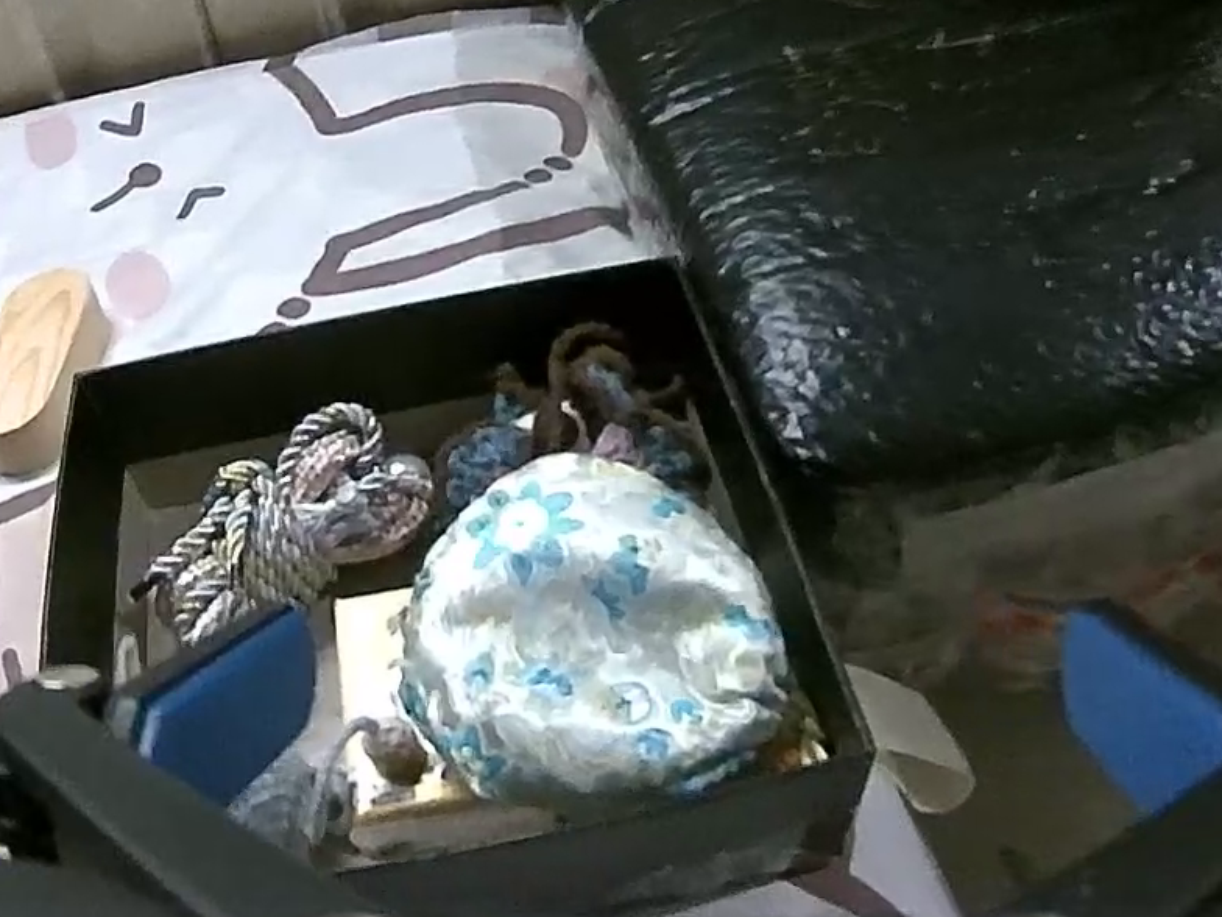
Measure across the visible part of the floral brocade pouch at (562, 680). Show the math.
True size ≈ 8.9 cm
Edge pixels: (463, 780), (717, 526)
Size in pixels = √((717 - 463)² + (780 - 526)²) = 359 px
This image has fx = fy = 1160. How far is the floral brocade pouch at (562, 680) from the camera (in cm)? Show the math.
Depth = focal length · true size / size in pixels = 1160 · 8.9 / 359 = 28.8 cm
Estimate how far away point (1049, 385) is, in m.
0.313
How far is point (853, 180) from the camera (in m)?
0.364
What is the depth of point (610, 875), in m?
0.253
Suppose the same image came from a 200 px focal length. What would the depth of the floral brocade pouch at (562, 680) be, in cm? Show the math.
Depth = focal length · true size / size in pixels = 200 · 8.9 / 359 = 5.0 cm
